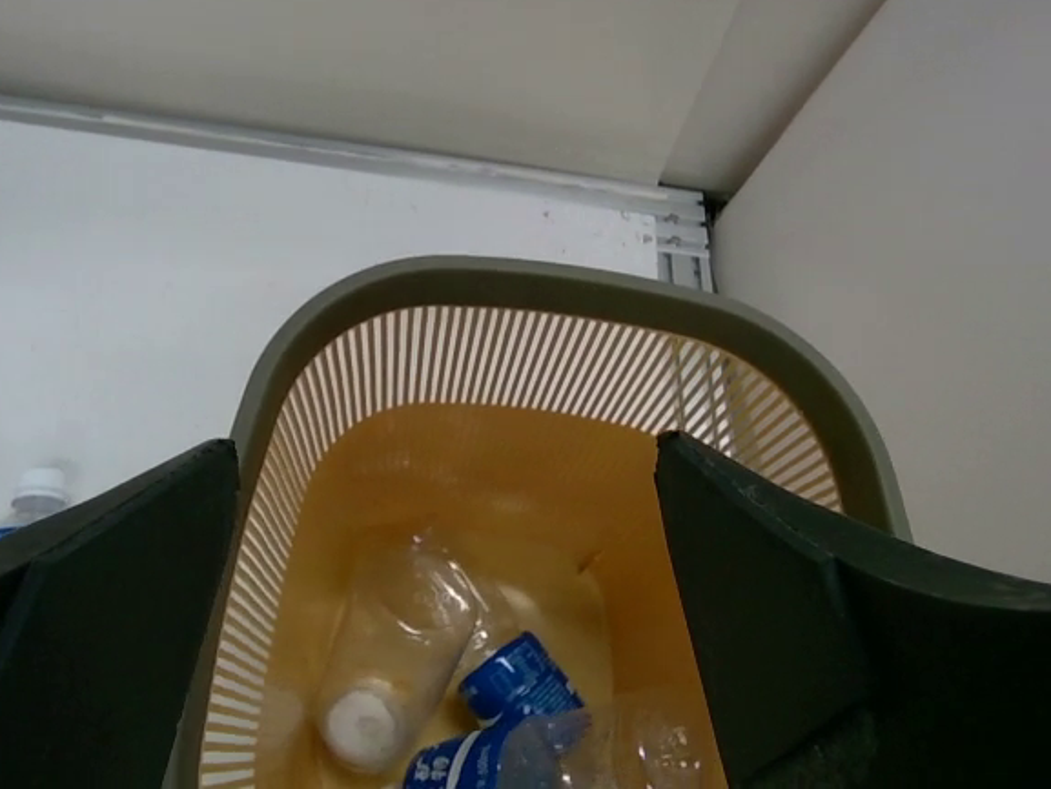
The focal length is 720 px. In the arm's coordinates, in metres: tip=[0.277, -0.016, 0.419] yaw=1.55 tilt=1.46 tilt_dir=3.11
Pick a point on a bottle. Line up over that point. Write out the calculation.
Bottle: pixel (627, 744)
Spot straight below the gripper: (395, 700)
Offset right in the image ≈ 0.121 m
Offset up in the image ≈ -0.029 m
Image right, in the arm's axes = (cos(yaw), sin(yaw)) = (cos(1.55), sin(1.55)) = (0.021, 1.000)
Image up, in the arm's axes = (-sin(yaw), cos(yaw)) = (-1.000, 0.021)
Move = offset right × image right + offset up × image up = 0.121 × (0.021, 1.000) + (-0.029) × (-1.000, 0.021) = (0.032, 0.120) m
New position = tip + move = (0.277, -0.016) + (0.032, 0.120) = (0.309, 0.104) m
Length of the move = √(0.032² + 0.120²) = 0.124 m
Lined up before moving (within 0.02 m)? 0.124 ≥ 0.02, so no
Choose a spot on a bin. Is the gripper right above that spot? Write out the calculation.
Bin: pixel (487, 398)
Spot straight below the gripper: (395, 700)
Offset right in the image ≈ 0.034 m
Offset up in the image ≈ 0.116 m
Image right, in the arm's axes = (cos(yaw), sin(yaw)) = (cos(1.55), sin(1.55)) = (0.021, 1.000)
Image up, in the arm's axes = (-sin(yaw), cos(yaw)) = (-1.000, 0.021)
Move = offset right × image right + offset up × image up = 0.034 × (0.021, 1.000) + 0.116 × (-1.000, 0.021) = (-0.115, 0.036) m
New position = tip + move = (0.277, -0.016) + (-0.115, 0.036) = (0.162, 0.020) m
Length of the move = √((-0.115)² + 0.036²) = 0.121 m
Lined up (within 0.02 m)? 0.121 ≥ 0.02, so no
